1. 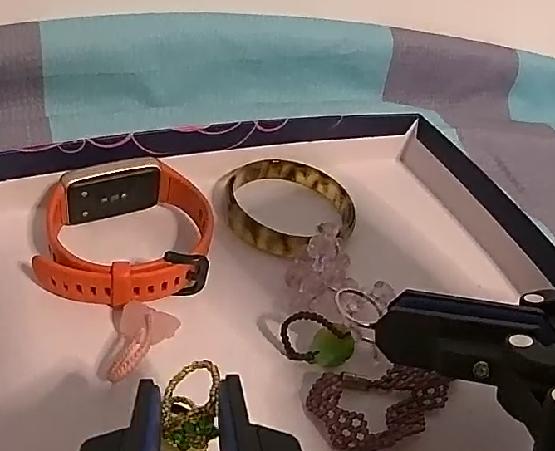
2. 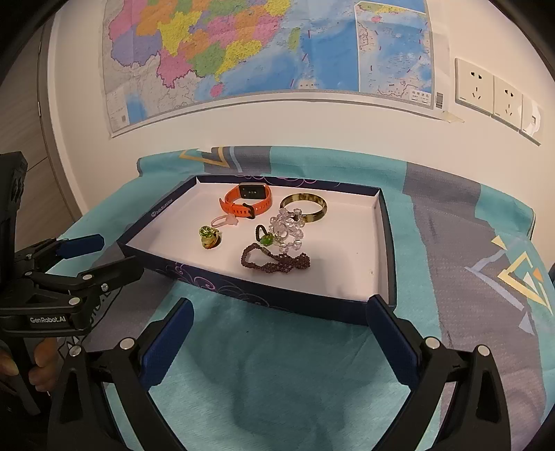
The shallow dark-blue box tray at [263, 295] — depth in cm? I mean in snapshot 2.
15.9cm
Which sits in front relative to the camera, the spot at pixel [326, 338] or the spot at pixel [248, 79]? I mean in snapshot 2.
the spot at pixel [326, 338]
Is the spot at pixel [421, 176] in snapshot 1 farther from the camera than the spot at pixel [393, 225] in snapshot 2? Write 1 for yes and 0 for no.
1
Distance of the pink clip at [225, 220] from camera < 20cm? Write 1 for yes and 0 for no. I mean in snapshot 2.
0
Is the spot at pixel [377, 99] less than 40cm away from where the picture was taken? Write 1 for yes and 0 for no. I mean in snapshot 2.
1
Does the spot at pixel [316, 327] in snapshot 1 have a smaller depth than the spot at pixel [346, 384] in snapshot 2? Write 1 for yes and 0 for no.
0
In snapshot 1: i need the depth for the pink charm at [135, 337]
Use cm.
16.3cm
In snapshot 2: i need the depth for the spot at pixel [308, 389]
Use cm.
11.5cm
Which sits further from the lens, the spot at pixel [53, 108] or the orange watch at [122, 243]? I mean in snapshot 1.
the spot at pixel [53, 108]
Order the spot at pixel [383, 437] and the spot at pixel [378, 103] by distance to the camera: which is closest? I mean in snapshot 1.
the spot at pixel [383, 437]
